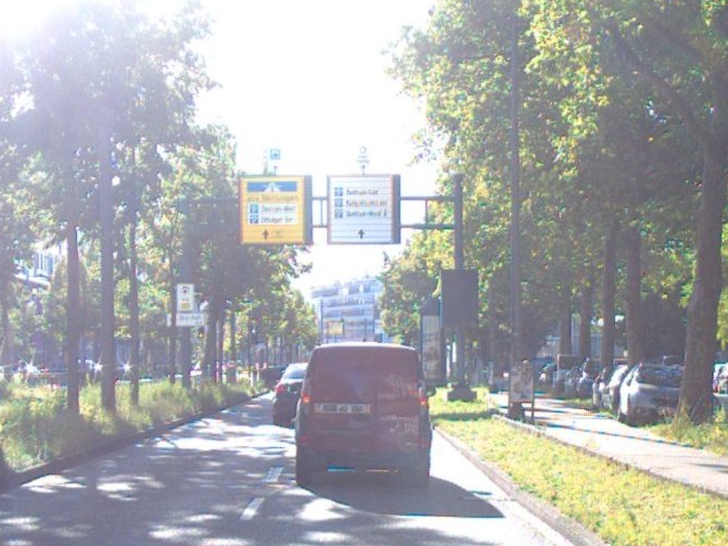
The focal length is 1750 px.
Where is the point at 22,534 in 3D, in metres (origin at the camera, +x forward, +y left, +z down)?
(15.81, 3.09, 2.25)

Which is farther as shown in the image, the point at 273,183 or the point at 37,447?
the point at 273,183

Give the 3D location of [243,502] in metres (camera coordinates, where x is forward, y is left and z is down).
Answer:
(19.86, 1.37, 2.49)

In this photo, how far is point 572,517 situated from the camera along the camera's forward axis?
54.4 feet

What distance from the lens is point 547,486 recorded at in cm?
1972

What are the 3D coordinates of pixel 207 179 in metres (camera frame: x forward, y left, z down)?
(55.29, 4.92, -2.79)

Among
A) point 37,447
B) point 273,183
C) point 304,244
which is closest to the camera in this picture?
point 37,447

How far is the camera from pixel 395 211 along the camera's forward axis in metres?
59.6

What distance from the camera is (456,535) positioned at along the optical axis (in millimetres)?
15900

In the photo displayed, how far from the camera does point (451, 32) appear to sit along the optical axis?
142 ft

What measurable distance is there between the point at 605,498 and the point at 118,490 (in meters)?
6.63

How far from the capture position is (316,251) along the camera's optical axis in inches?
2583

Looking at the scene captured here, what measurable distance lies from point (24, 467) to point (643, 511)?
9.71 meters

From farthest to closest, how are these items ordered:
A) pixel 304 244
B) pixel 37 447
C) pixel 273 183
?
pixel 304 244 > pixel 273 183 > pixel 37 447

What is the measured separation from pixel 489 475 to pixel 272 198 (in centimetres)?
3564

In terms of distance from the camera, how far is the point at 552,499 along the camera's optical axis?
1856 cm

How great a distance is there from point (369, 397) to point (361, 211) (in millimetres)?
38556

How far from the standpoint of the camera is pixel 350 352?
71.2ft

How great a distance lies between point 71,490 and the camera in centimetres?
2150

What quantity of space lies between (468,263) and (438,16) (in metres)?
33.2

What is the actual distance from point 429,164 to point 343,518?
2132 inches
